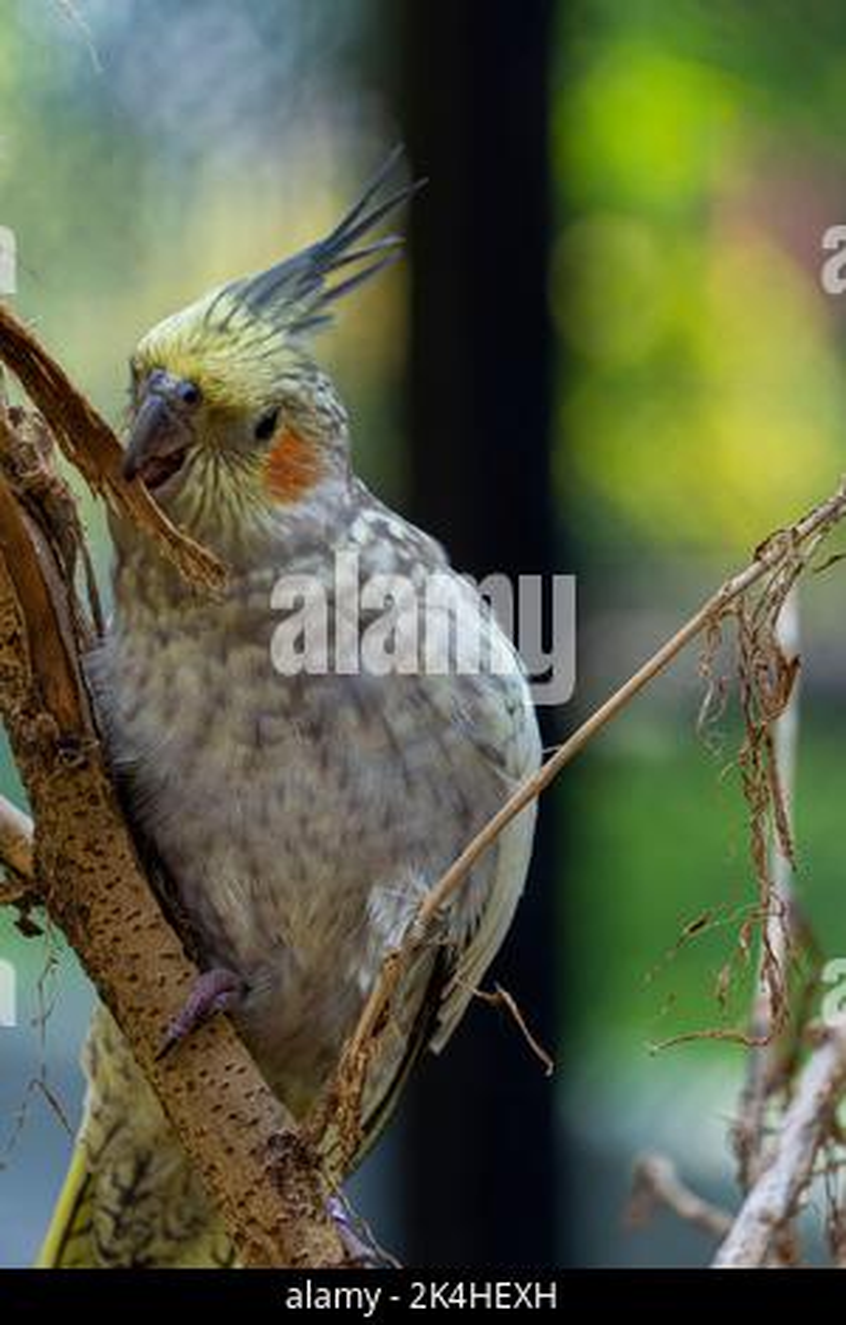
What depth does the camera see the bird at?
~50.5 centimeters
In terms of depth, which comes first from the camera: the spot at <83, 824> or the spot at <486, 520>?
The spot at <83, 824>
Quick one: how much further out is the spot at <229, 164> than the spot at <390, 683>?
~21.6 centimeters
